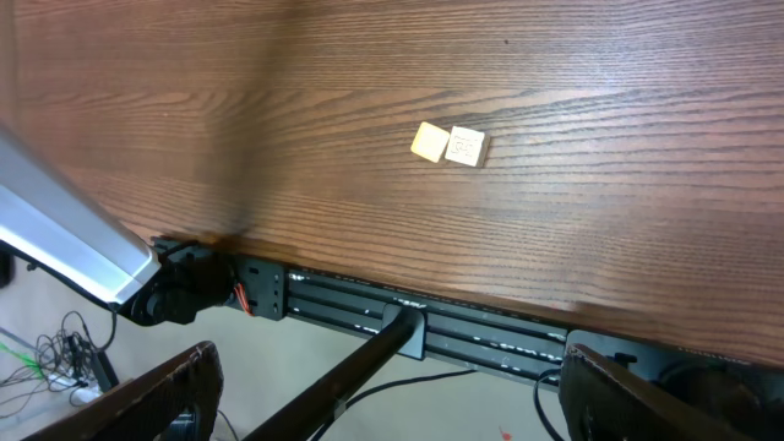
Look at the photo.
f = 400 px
[INFO] the yellow block near [431, 140] span across (mm): 30
[INFO] lens-to-yellow block near [431, 140] distance (mm): 368
[INFO] the white block near [467, 148] camera depth (mm): 354
[INFO] the white block near [467, 148] width estimate (mm): 34
